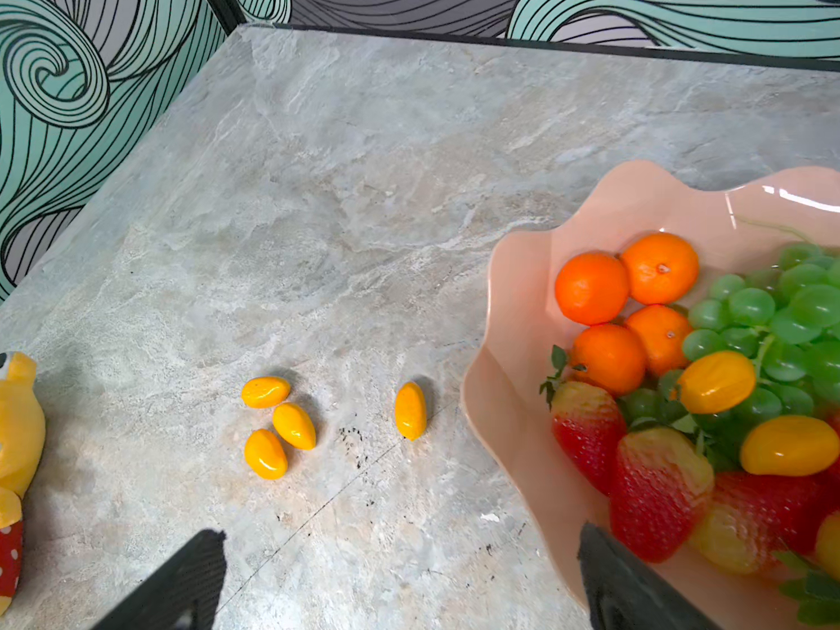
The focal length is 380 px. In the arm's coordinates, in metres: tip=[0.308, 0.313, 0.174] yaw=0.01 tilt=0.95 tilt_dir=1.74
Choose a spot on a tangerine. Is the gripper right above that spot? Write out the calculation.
Tangerine: at (658, 259)
Going straight down, the gripper lands at: (454, 542)
Error right in the picture ≈ 0.138 m
Error up in the picture ≈ 0.142 m
Picture right, in the arm's axes = (cos(yaw), sin(yaw)) = (cos(0.01), sin(0.01)) = (1.000, 0.010)
Picture up, in the arm's axes = (-sin(yaw), cos(yaw)) = (-0.010, 1.000)
Move = error right × picture right + error up × picture up = 0.138 × (1.000, 0.010) + 0.142 × (-0.010, 1.000) = (0.137, 0.143) m
Goal = tip + move = (0.308, 0.313) + (0.137, 0.143) = (0.445, 0.456) m
Length of the move = √(0.137² + 0.143²) = 0.198 m
Lined up (within 0.02 m)? 0.198 ≥ 0.02, so no
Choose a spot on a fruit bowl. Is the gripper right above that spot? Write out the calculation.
Fruit bowl: at (733, 223)
Going straight down, the gripper lands at: (454, 542)
Error right in the picture ≈ 0.189 m
Error up in the picture ≈ 0.163 m
Picture right, in the arm's axes = (cos(yaw), sin(yaw)) = (cos(0.01), sin(0.01)) = (1.000, 0.010)
Picture up, in the arm's axes = (-sin(yaw), cos(yaw)) = (-0.010, 1.000)
Move = error right × picture right + error up × picture up = 0.189 × (1.000, 0.010) + 0.163 × (-0.010, 1.000) = (0.187, 0.165) m
Goal = tip + move = (0.308, 0.313) + (0.187, 0.165) = (0.495, 0.478) m
Length of the move = √(0.187² + 0.165²) = 0.249 m
Lined up (within 0.02 m)? 0.249 ≥ 0.02, so no
